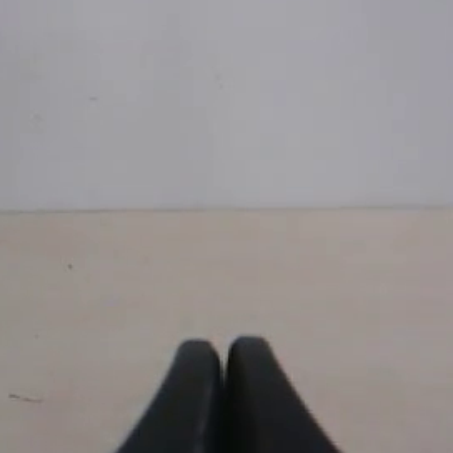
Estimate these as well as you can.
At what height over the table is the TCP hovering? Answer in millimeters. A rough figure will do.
The drop is 263 millimeters.

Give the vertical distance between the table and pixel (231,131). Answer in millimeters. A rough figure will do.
It's 77 millimeters up.

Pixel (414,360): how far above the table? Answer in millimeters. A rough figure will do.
Its height is 0 millimeters.

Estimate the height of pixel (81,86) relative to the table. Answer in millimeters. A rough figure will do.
It's 119 millimeters up.

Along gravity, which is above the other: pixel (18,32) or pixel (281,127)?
Pixel (18,32) is higher.

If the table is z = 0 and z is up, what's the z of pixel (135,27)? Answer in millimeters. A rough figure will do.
It's 168 millimeters up.

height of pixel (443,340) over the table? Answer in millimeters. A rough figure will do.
It's 0 millimeters up.

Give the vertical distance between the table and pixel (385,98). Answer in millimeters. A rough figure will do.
It's 105 millimeters up.

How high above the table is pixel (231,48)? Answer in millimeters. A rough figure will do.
It's 150 millimeters up.

